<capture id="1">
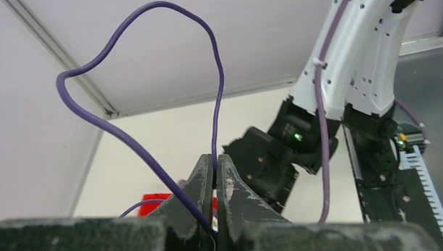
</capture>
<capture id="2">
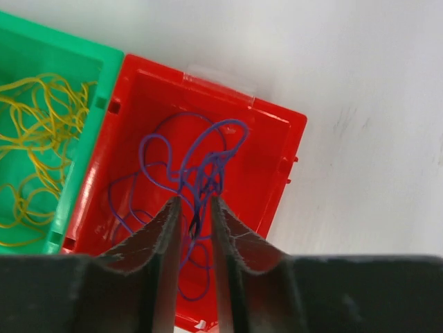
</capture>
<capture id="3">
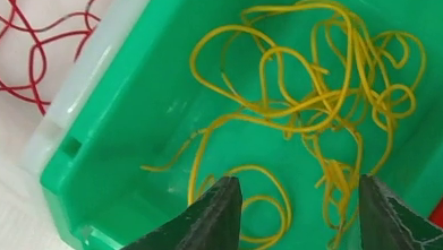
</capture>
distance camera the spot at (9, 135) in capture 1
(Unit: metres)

0.72

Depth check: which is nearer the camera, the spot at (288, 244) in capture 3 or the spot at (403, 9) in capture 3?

spot at (403, 9) in capture 3

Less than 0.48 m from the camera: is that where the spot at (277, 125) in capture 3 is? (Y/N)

Y

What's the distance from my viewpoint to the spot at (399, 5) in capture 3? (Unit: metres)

0.18

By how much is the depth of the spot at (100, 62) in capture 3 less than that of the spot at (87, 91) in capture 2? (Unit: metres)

0.04

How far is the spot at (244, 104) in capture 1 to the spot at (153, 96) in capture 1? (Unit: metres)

0.33

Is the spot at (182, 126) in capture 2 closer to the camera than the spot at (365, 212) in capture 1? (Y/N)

Y

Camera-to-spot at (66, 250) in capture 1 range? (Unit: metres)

0.03

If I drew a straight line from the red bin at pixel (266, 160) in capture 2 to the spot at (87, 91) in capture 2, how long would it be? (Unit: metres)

0.15

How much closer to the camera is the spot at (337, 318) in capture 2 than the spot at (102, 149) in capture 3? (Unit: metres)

0.16

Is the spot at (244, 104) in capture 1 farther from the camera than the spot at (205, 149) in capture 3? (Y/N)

Y

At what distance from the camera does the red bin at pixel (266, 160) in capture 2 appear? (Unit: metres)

0.20

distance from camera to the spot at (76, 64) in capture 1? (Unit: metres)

0.93

